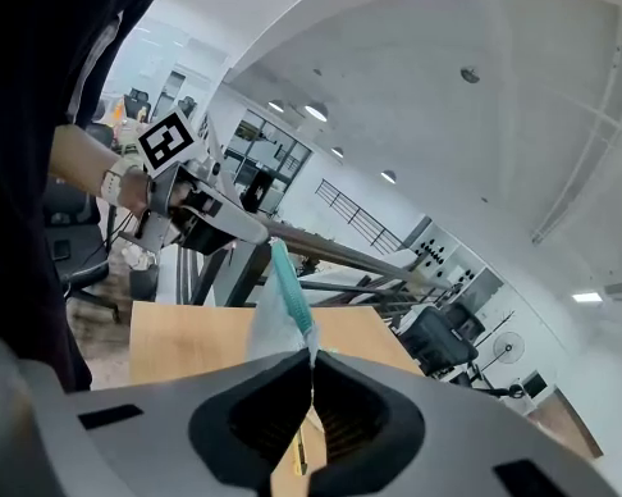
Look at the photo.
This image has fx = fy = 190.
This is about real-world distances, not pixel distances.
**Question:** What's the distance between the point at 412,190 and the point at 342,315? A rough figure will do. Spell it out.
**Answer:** Five hundred thirty-nine centimetres

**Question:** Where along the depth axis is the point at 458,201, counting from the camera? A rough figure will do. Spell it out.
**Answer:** Four hundred thirty-two centimetres

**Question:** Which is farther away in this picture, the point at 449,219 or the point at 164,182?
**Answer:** The point at 449,219

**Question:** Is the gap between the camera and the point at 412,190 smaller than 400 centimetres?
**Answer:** No

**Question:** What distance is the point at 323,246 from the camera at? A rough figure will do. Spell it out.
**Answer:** Seventy-four centimetres

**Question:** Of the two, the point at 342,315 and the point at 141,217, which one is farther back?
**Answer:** The point at 342,315

